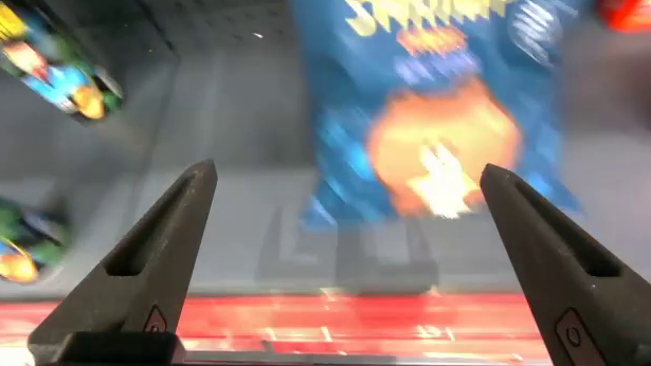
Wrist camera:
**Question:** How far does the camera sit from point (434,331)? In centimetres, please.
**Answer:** It's 25 cm away.

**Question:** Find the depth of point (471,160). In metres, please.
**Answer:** It's about 0.22 m away.

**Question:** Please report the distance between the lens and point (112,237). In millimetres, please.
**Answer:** 321 mm, roughly.

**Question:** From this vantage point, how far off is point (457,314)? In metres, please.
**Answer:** Close to 0.25 m.

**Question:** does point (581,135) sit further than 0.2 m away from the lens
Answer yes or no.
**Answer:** Yes.

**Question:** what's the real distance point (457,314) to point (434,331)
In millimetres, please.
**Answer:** 21 mm

